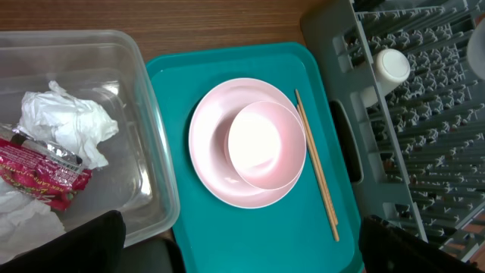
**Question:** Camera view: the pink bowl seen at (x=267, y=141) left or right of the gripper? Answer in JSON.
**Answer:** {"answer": "right"}

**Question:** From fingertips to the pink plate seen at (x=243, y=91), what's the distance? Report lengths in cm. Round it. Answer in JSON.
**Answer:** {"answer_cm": 29}

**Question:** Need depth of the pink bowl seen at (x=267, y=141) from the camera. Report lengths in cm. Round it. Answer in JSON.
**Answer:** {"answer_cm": 38}

